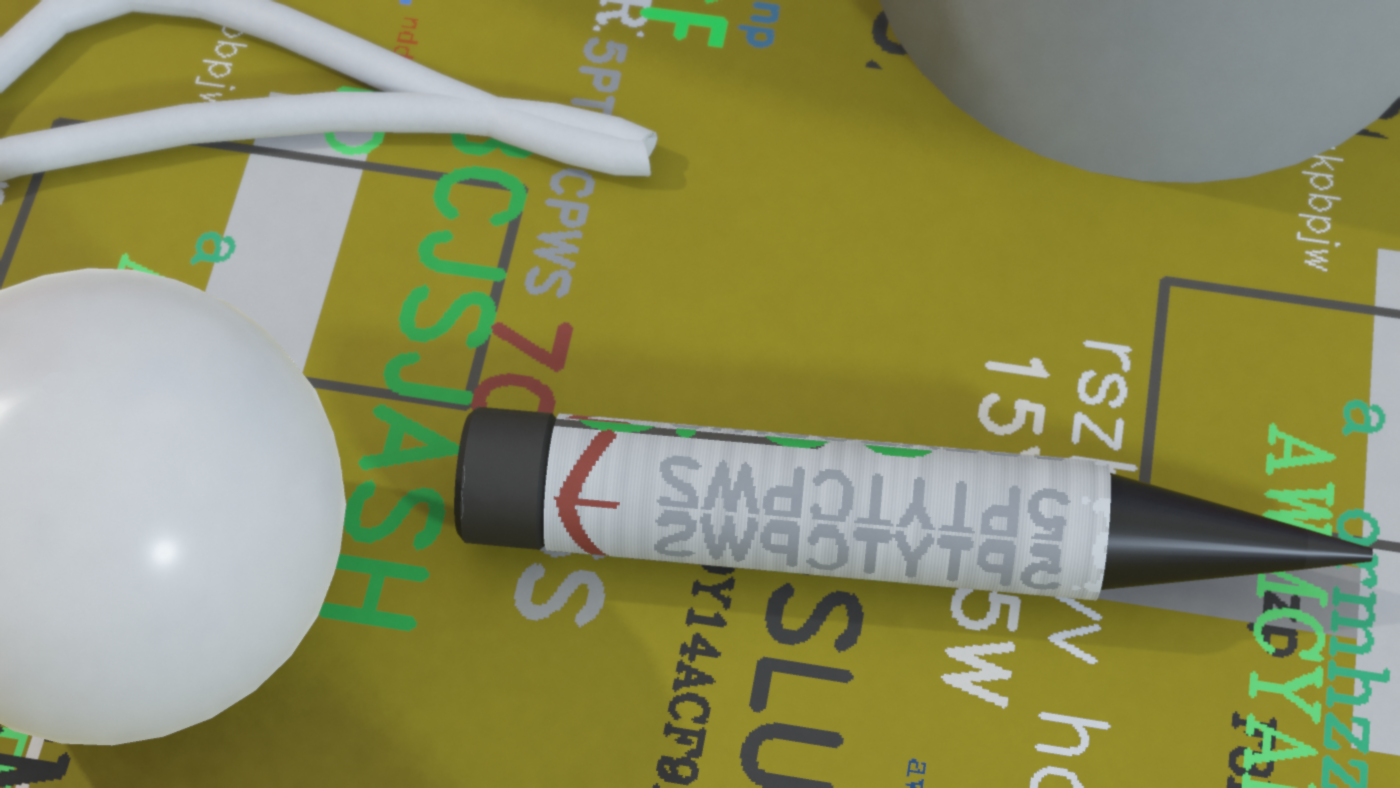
Query: Estimate the camera's range to the ball seen at [152, 506]. Measure in cm. Just the number.
Result: 28.9
Query: From this vantage point, how far off is the marker seen at [852, 508]? Measure in cm. Just the number.
Result: 32.8
Query: Measure point [894, 579] to the marker seen at [852, 508], straight line. Measure in cm. Just the number.
Result: 1.2
Query: Tell me the distance from the camera to point [85, 720]. Measure in cm. Just the number.
Result: 30.0
Query: How far apart are point [1165, 24] and the ball seen at [152, 506] in real space, point to point? Measure in cm. Just the number.
Result: 14.6
